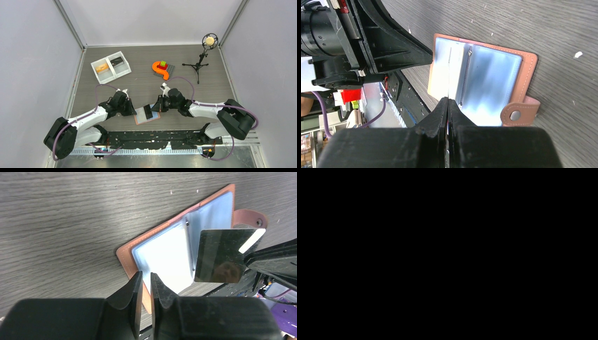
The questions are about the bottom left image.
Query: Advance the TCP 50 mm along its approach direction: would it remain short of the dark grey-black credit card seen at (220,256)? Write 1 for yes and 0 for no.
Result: 0
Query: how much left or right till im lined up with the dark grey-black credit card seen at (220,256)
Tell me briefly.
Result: About 80 mm right, I think.
